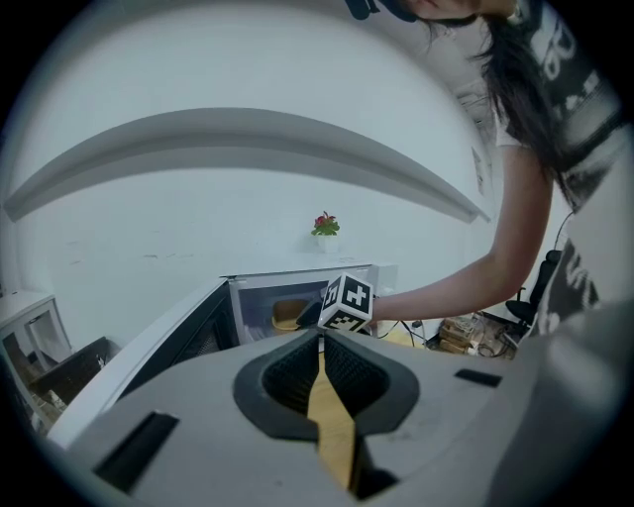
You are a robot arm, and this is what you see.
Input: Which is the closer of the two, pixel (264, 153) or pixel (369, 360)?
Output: pixel (369, 360)
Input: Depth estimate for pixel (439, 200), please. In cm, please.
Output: about 102.9cm
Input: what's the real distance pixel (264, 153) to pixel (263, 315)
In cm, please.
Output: about 64.3cm
